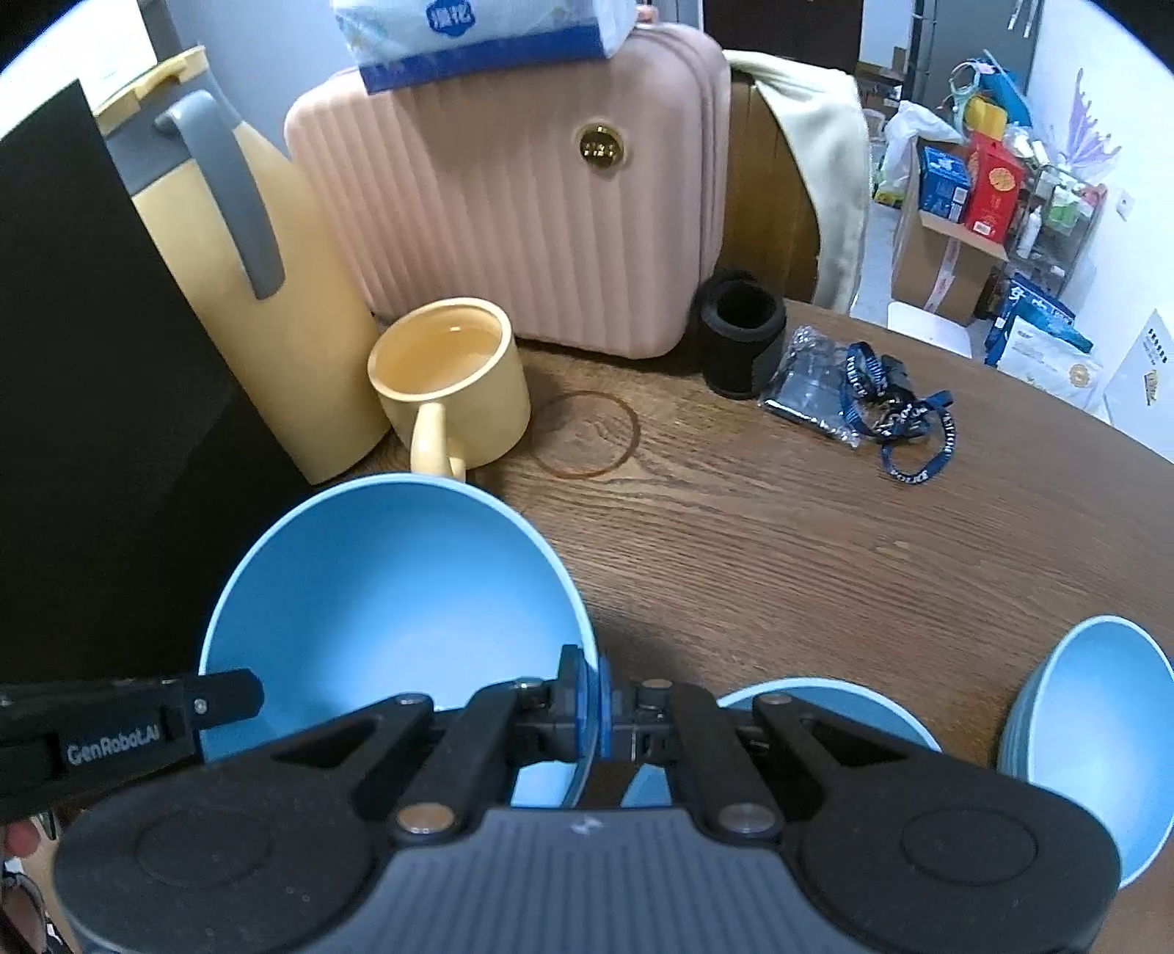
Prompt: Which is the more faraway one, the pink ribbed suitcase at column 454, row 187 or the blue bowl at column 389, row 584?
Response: the pink ribbed suitcase

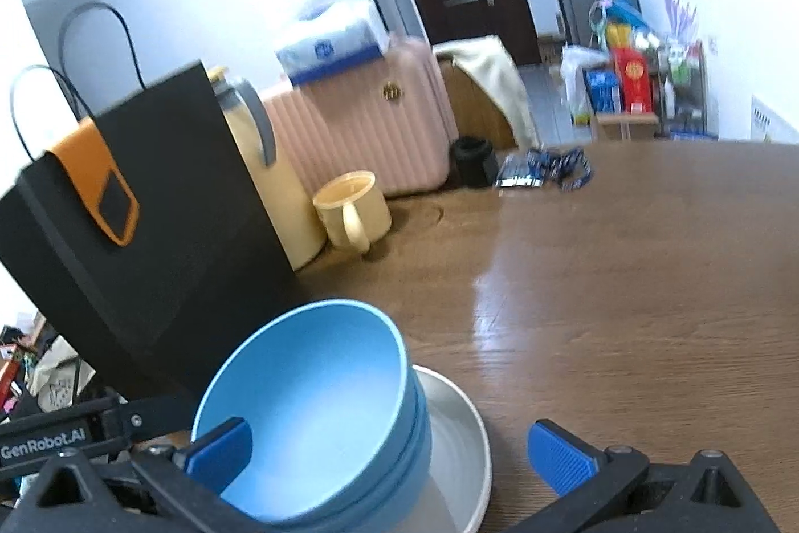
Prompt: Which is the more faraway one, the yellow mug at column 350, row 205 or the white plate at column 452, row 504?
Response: the yellow mug

